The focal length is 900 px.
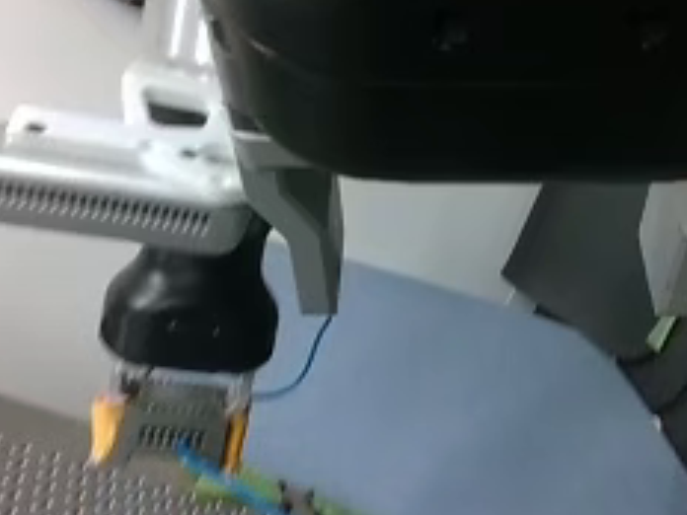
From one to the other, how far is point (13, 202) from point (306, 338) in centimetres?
74.7

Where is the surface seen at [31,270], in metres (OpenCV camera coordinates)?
(-0.376, 0.016, 1.137)

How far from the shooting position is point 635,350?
1270mm

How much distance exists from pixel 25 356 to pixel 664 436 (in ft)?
2.696

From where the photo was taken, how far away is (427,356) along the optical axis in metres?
1.094

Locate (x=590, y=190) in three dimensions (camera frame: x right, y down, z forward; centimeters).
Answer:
(38.8, -10.5, 138.6)

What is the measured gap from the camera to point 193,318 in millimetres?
374

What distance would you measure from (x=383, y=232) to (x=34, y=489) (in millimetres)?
899

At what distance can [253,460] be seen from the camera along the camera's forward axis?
80.5 cm

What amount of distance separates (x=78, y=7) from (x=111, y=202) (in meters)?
1.063

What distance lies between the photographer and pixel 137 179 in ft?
0.947

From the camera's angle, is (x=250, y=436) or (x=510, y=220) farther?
(x=510, y=220)

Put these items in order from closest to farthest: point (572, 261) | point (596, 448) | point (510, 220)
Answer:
point (596, 448)
point (572, 261)
point (510, 220)

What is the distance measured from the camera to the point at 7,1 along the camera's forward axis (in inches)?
49.02

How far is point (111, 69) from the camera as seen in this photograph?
4.284ft

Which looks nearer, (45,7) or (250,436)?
(250,436)

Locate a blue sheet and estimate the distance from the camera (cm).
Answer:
[460, 409], 102.4 cm

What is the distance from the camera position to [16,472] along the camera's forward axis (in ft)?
2.012
